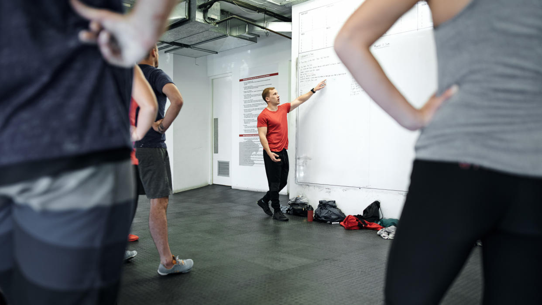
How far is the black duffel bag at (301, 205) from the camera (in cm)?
477.3
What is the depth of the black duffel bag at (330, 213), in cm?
439.1
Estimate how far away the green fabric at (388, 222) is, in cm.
396.5
